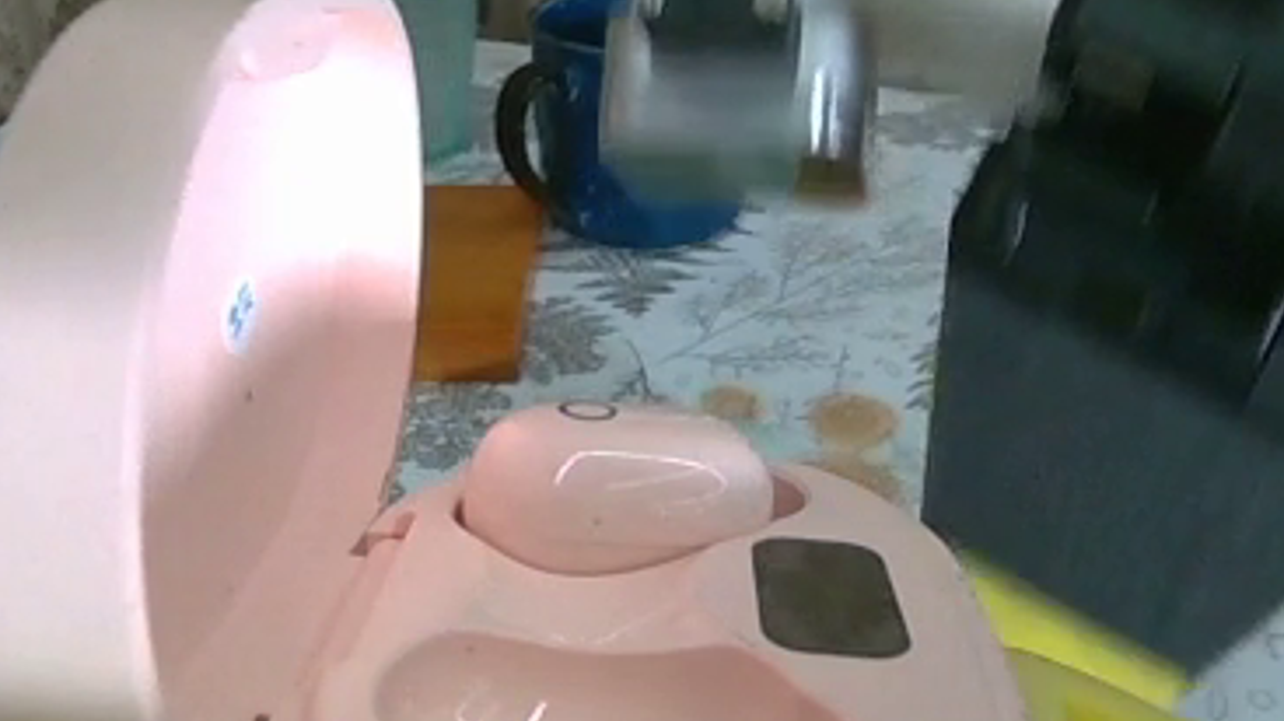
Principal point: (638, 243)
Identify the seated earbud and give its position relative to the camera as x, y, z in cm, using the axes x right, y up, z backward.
(-0.4, -1.5, -8.4)
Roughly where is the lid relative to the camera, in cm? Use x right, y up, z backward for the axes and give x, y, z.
(-2.3, -0.6, -7.2)
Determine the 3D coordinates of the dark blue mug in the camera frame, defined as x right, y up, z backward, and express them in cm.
(-3.3, 5.4, -51.1)
